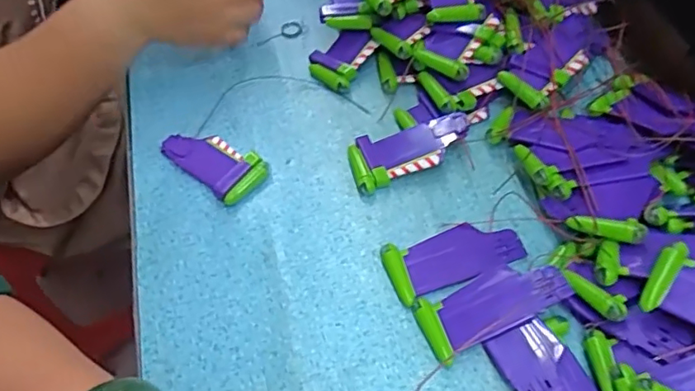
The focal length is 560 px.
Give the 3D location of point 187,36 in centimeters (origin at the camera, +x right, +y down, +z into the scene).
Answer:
(-13.4, -13.3, 46.7)

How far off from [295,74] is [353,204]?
5.48 inches

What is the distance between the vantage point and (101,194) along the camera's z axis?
2.128 feet

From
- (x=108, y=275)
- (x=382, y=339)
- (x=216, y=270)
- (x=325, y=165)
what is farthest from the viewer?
(x=108, y=275)

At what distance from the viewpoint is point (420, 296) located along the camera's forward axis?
1.171ft

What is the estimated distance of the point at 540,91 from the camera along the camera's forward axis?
41.2cm

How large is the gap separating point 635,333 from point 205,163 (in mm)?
312

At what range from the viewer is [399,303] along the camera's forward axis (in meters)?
0.360

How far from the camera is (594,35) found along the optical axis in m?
0.431

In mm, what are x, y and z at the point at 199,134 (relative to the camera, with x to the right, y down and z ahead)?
(-119, -49, 449)

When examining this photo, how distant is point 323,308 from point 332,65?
0.689 feet

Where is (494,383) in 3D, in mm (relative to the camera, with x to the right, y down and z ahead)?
(86, 111, 329)

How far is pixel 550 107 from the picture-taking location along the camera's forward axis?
0.412m

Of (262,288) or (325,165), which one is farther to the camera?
(325,165)

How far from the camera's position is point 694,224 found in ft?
1.112

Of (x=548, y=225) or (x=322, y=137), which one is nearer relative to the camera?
(x=548, y=225)

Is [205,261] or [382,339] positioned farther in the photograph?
[205,261]

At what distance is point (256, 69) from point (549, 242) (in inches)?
11.02

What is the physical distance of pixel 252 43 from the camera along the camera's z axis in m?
0.500

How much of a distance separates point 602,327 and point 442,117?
179 millimetres

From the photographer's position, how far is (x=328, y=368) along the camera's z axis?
1.124 ft

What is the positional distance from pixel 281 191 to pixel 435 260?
125 millimetres

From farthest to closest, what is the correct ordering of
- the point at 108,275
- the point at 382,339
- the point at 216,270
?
1. the point at 108,275
2. the point at 216,270
3. the point at 382,339
